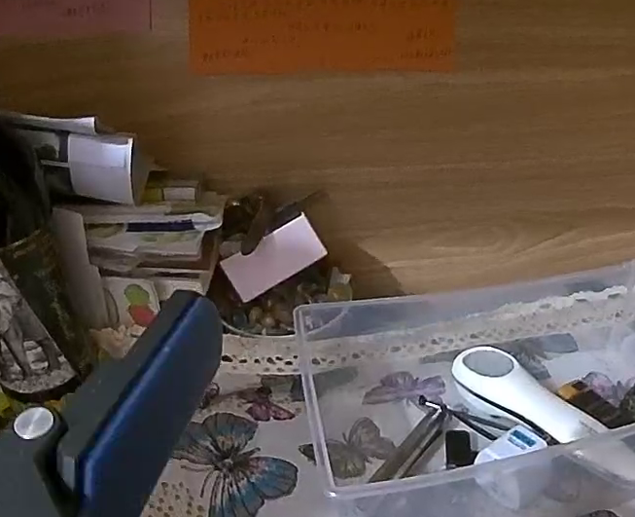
### Along the viewing direction, how far away is point (37, 166)?
Approximately 12.0 inches.

### Now find how far point (185, 188) is from point (227, 317).
Approximately 3.8 inches.

### please estimate depth for point (185, 188)
Approximately 16.8 inches.

### Which lies at a shorter distance from the camera: point (360, 499) or point (42, 144)?
Point (360, 499).

### Let me know whether point (227, 317) is farther from the camera than 8 inches. Yes or no?
Yes.

### Not the pixel distance, the real one: how far is point (188, 98) from point (37, 166)?
Approximately 6.5 inches.

